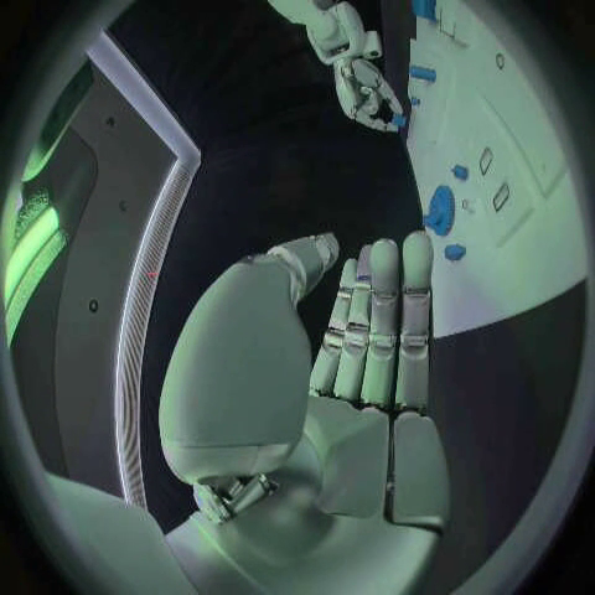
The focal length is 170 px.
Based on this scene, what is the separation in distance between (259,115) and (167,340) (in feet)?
5.11

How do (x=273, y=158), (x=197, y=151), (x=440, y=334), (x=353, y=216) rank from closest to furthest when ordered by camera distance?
(x=440, y=334), (x=353, y=216), (x=273, y=158), (x=197, y=151)

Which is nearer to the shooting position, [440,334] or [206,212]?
[440,334]

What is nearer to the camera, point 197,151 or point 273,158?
point 273,158

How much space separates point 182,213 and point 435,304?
1707 mm

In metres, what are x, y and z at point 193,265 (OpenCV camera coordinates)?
(-0.728, -0.173, 1.005)

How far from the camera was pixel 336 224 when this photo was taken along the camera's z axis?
0.74 meters

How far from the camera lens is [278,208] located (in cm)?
85.5

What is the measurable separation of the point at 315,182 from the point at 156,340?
145.7 centimetres

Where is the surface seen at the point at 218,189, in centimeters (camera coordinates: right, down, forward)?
(-61.4, -65.4, 107.7)

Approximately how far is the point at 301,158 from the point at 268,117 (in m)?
0.58

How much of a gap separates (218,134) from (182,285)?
3.890 feet

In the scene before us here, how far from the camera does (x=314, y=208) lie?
788mm

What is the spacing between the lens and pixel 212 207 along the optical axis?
1054 millimetres

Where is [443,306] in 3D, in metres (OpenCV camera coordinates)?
(0.222, 0.012, 0.205)

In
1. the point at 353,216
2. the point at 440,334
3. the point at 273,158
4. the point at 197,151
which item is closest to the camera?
the point at 440,334

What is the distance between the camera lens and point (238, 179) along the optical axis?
1017mm

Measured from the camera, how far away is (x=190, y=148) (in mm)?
1211

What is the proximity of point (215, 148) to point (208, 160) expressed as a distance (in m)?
0.13

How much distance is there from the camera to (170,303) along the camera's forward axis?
1.03 m

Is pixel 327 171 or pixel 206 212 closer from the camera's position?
pixel 327 171

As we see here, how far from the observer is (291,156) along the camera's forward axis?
0.90m

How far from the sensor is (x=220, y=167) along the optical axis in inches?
44.77
